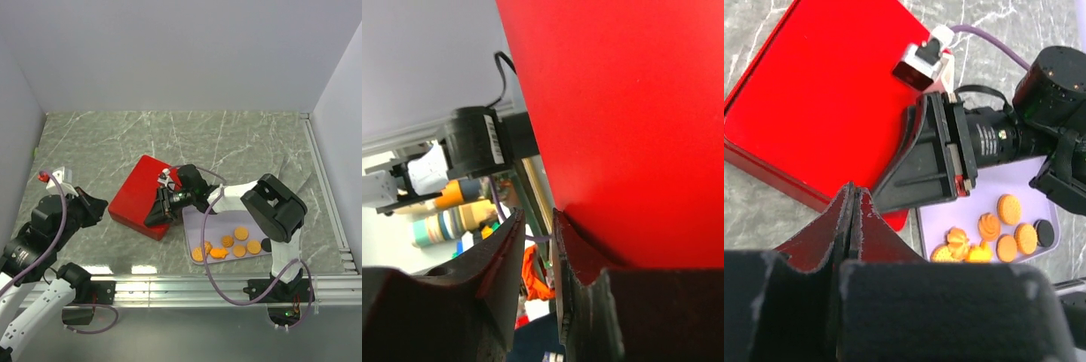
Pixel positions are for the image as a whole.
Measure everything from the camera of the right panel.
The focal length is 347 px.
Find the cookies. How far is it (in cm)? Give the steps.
Location: (997, 230)
Opposite edges: (989, 212), (989, 241)
Apparent size = 241 - 212 = 29 px
Physical size ~ 4.1 cm
Depth = focal length * physical size / apparent size = 347 * 4.1 / 29 = 49.1 cm
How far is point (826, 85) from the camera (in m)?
0.334
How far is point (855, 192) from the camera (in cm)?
13.4
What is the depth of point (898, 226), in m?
0.347
